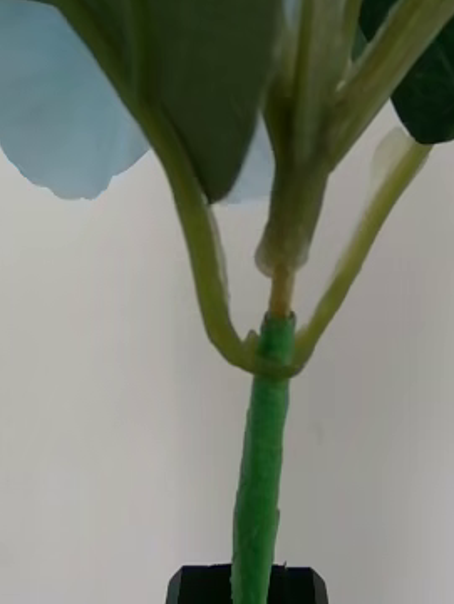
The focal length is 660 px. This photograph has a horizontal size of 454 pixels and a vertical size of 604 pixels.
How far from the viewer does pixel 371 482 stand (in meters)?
0.47

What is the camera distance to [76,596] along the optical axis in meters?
0.42

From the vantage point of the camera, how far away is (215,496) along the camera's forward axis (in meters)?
0.44

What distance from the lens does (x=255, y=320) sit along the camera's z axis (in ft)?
1.41

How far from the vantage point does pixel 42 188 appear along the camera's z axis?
384mm

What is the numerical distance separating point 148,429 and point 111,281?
0.316 ft

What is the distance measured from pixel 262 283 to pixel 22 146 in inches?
6.63

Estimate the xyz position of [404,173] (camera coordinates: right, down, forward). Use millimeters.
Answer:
(123, -90, 448)

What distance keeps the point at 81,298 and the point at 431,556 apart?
1.050ft

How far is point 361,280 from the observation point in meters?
0.45

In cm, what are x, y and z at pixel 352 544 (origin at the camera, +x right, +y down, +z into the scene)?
(8.9, 17.2, 47.3)

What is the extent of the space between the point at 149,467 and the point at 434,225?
253 mm

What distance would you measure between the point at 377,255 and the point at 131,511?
0.764ft

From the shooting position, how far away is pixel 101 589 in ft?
1.41

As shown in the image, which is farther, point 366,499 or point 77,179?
point 366,499

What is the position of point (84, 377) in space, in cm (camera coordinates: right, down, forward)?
(-8.6, 4.5, 40.6)

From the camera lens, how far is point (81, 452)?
412 millimetres

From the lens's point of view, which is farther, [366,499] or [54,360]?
[366,499]

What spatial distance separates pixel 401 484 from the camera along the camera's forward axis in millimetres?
477

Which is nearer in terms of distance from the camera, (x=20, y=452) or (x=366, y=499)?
(x=20, y=452)

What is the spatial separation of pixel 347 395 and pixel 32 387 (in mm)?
207
